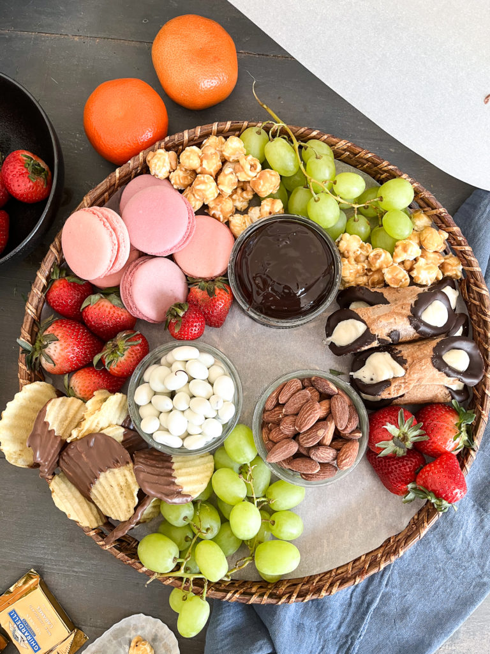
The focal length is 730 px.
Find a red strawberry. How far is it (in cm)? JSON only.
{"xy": [60, 347], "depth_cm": 46.6}
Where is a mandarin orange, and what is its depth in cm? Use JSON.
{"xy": [194, 60], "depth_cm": 49.4}
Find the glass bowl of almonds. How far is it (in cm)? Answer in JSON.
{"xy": [310, 428], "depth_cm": 44.4}
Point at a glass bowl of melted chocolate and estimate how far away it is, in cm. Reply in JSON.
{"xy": [284, 270], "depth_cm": 46.2}
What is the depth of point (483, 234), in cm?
52.0
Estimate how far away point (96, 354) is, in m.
0.48
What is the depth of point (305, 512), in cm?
48.2
